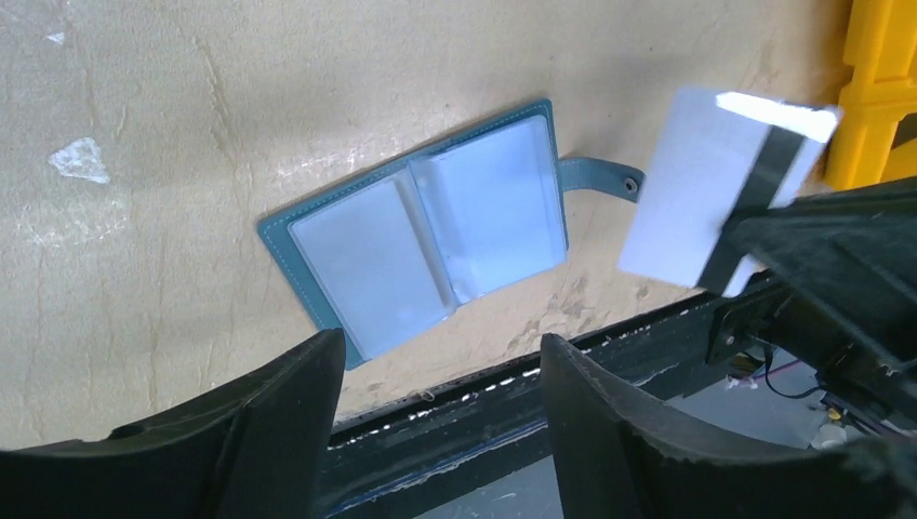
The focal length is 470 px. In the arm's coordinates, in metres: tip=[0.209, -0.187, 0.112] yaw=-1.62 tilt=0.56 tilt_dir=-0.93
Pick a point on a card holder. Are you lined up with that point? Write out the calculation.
Card holder: at (440, 227)
Where the gripper would land: (360, 227)
Gap right in the image ≈ 0.041 m
Gap up in the image ≈ -0.008 m
Image right, in the arm's axes = (cos(yaw), sin(yaw)) = (cos(-1.62), sin(-1.62)) = (-0.049, -0.999)
Image up, in the arm's axes = (-sin(yaw), cos(yaw)) = (0.999, -0.049)
Move = gap right × image right + gap up × image up = 0.041 × (-0.049, -0.999) + (-0.008) × (0.999, -0.049) = (-0.010, -0.041) m
New position = tip + move = (0.209, -0.187) + (-0.010, -0.041) = (0.199, -0.228) m
Distance to move = √((-0.010)² + (-0.041)²) = 0.042 m
Lined up (within 0.02 m)? 0.042 ≥ 0.02, so no
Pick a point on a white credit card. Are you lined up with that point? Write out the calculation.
White credit card: at (740, 146)
Where the gripper would land: (360, 227)
Gap right in the image ≈ 0.118 m
Gap up in the image ≈ 0.052 m
Image right, in the arm's axes = (cos(yaw), sin(yaw)) = (cos(-1.62), sin(-1.62)) = (-0.049, -0.999)
Image up, in the arm's axes = (-sin(yaw), cos(yaw)) = (0.999, -0.049)
Move = gap right × image right + gap up × image up = 0.118 × (-0.049, -0.999) + 0.052 × (0.999, -0.049) = (0.046, -0.120) m
New position = tip + move = (0.209, -0.187) + (0.046, -0.120) = (0.255, -0.307) m
Distance to move = √(0.046² + (-0.120)²) = 0.129 m
Lined up (within 0.02 m)? 0.129 ≥ 0.02, so no
